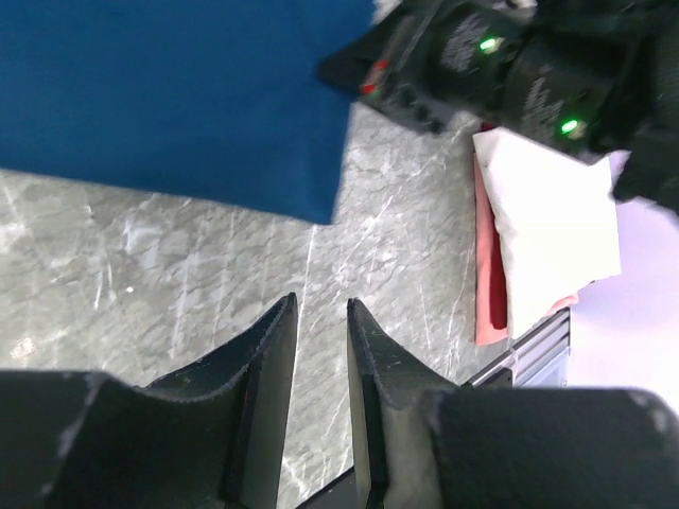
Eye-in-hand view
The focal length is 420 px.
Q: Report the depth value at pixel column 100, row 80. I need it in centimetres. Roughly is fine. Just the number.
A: 24
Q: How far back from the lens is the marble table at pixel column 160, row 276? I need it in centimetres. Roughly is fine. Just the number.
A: 28
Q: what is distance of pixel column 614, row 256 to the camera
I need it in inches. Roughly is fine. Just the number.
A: 21
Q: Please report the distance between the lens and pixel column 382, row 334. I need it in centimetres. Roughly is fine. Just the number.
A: 11
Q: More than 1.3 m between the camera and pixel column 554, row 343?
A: No
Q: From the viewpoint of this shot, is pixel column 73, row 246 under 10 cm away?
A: No
